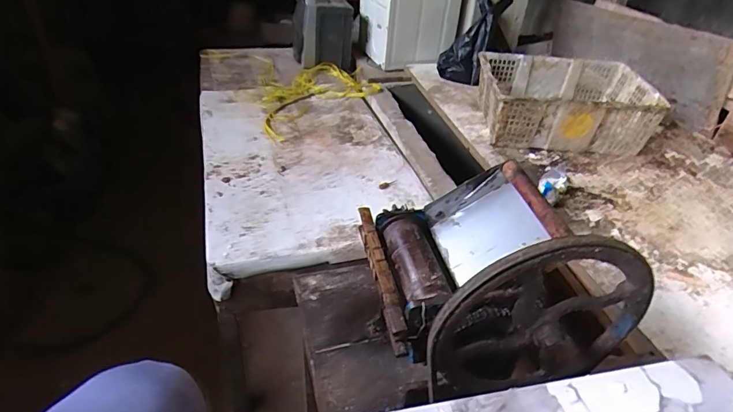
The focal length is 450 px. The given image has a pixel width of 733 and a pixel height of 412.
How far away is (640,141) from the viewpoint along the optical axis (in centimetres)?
128.1

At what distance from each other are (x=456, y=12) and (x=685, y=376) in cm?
154.9

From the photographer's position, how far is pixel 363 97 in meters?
1.59

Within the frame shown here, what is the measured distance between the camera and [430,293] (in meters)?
0.52

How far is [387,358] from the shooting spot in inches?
28.00

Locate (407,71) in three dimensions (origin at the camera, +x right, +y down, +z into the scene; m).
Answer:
(0.158, -0.523, 1.737)

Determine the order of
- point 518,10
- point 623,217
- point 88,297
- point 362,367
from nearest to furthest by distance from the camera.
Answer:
point 362,367 → point 623,217 → point 88,297 → point 518,10

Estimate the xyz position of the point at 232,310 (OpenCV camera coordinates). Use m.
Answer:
(-0.293, 0.229, 0.977)

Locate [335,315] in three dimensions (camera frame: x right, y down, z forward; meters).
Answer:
(-0.055, 0.193, 0.784)

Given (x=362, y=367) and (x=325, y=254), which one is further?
(x=325, y=254)

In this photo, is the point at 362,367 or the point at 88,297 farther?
the point at 88,297

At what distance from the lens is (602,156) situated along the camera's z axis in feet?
4.21

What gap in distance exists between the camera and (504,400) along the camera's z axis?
43.4cm

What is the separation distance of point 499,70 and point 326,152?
67.5 centimetres

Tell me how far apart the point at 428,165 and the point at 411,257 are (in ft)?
2.36

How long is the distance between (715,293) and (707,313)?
0.213ft

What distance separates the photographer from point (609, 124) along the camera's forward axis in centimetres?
124.6

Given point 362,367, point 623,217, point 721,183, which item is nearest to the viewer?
point 362,367

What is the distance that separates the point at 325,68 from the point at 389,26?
0.968 ft

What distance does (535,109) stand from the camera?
122.6 centimetres

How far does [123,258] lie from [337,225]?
3.118ft

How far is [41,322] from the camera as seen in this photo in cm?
143.9

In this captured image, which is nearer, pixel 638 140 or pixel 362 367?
pixel 362 367
